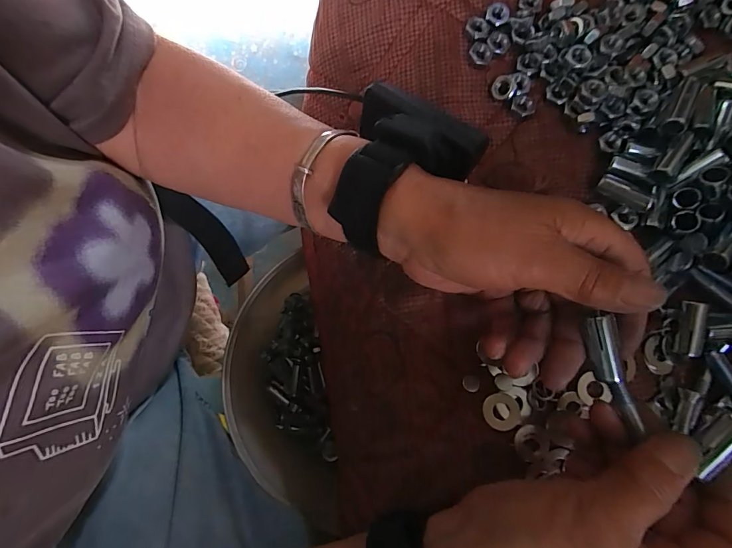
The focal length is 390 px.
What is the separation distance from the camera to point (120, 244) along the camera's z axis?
0.703 feet

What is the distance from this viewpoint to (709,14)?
0.283m

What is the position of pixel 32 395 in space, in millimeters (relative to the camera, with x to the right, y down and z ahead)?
(-156, 57, 184)

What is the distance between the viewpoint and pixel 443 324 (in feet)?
0.831

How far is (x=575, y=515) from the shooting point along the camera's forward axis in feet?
0.527

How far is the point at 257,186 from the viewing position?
0.227 m

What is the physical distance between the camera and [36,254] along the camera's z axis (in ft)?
0.595

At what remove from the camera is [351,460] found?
27.2 cm

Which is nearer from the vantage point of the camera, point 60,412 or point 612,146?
point 60,412

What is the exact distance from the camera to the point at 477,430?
0.780ft

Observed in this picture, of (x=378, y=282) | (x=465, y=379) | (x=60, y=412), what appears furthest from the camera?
(x=378, y=282)

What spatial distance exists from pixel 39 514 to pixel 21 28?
229 millimetres

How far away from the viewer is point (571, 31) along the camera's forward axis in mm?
275

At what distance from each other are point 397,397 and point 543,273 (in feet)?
0.399

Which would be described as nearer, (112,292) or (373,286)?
(112,292)

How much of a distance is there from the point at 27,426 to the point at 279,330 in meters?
0.337

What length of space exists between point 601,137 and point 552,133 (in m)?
0.032

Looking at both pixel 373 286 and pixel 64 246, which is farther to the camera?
pixel 373 286

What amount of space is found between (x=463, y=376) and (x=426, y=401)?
0.029 m

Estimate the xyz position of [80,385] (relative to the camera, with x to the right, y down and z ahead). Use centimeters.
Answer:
(-15.2, 6.0, 21.0)

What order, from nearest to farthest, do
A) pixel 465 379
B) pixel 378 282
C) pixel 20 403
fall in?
pixel 20 403, pixel 465 379, pixel 378 282

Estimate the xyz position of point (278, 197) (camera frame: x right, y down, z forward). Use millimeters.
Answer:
(-51, -45, 229)

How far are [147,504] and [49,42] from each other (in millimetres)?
302
